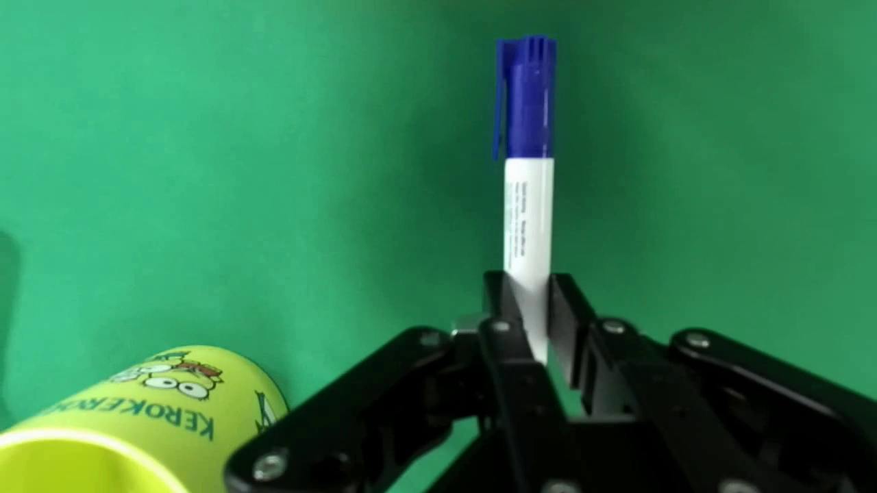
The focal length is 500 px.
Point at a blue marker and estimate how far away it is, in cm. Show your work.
Pixel: (525, 55)
Endpoints: (504, 199), (552, 200)
Size in the image = √((552 − 504)² + (200 − 199)²) = 48 px
True size ≈ 1.6 cm
Distance from the camera = focal length × true size ÷ size in the image = 500 × 1.6 ÷ 48 = 16.7 cm
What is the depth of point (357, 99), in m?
0.225
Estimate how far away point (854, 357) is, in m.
0.249
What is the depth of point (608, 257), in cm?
23.8
